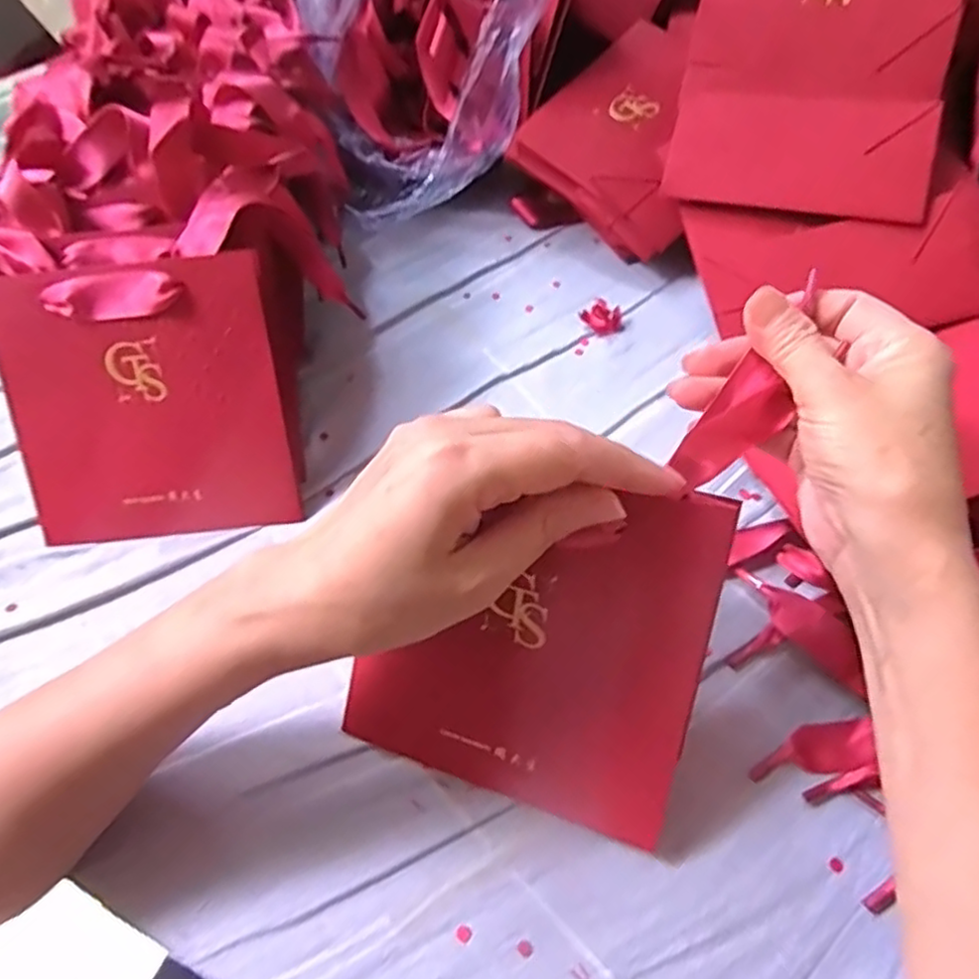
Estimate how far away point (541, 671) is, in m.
0.254
